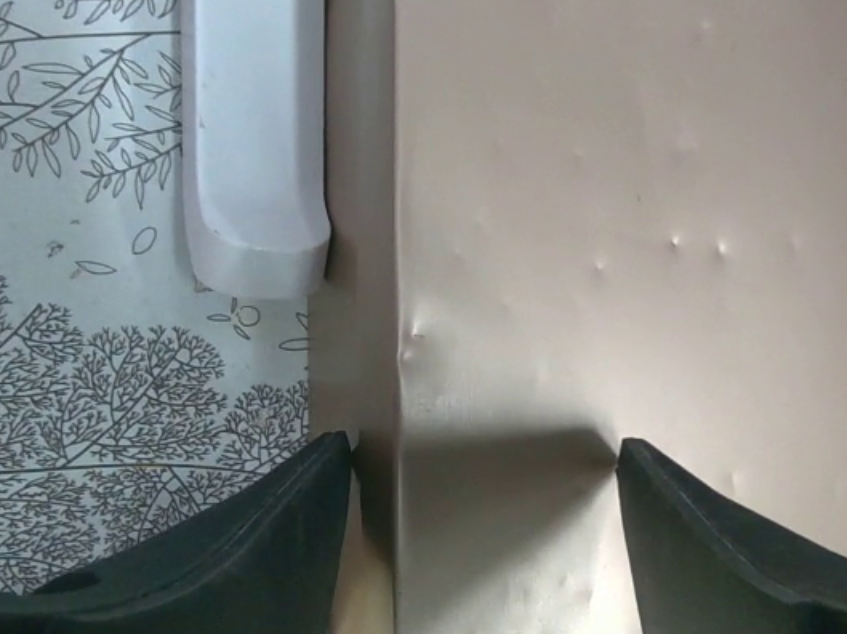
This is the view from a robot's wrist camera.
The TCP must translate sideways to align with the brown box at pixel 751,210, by 6.4 centimetres to the right.
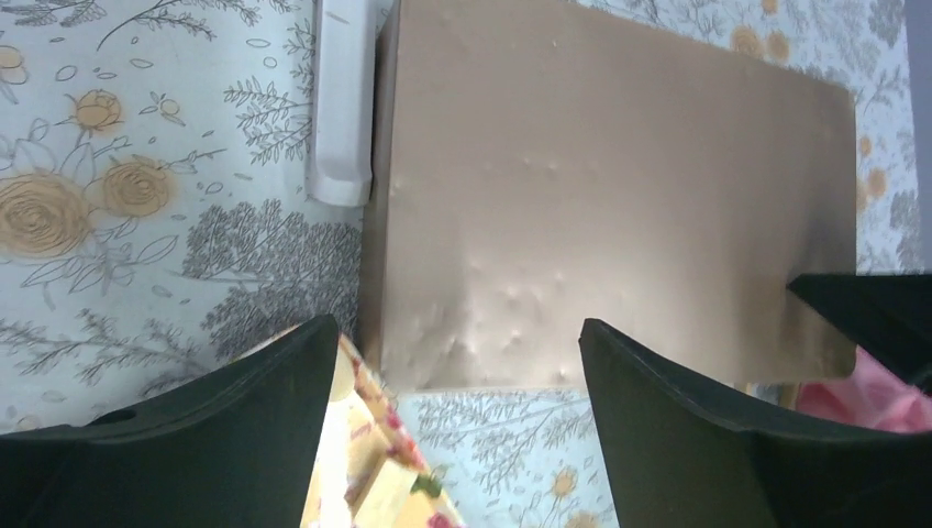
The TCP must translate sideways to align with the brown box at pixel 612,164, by 7.9 centimetres to the right.
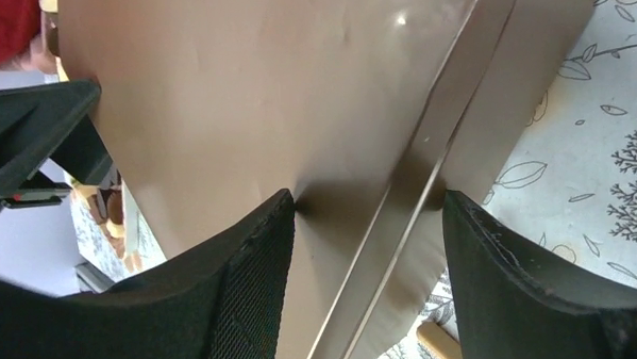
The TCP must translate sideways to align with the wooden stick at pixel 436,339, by 2.9 centimetres to the right.
